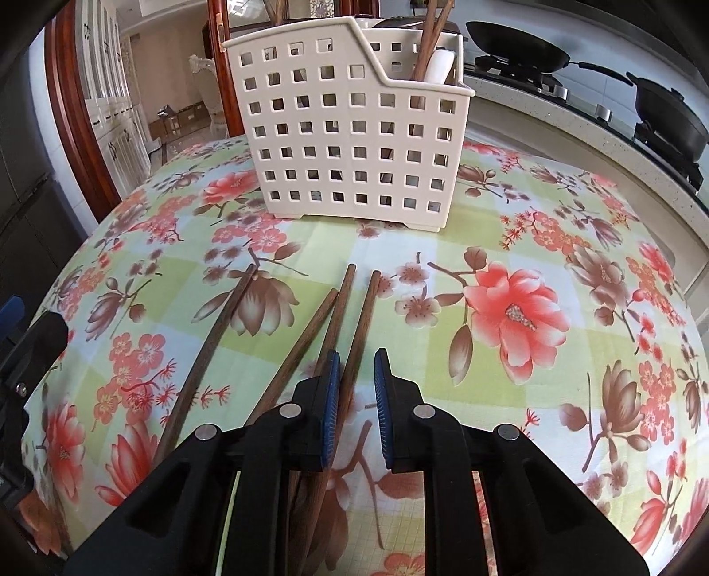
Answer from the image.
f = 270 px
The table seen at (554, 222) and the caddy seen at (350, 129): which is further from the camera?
The table.

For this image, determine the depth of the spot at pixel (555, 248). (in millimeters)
Roughly 187 millimeters.

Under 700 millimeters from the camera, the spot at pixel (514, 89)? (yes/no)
Yes.

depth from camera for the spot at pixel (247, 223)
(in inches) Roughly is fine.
Roughly 8 inches.

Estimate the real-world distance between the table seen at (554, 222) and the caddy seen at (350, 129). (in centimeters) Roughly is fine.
Roughly 21 centimeters.

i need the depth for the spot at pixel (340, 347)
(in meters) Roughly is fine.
Roughly 0.14 meters.

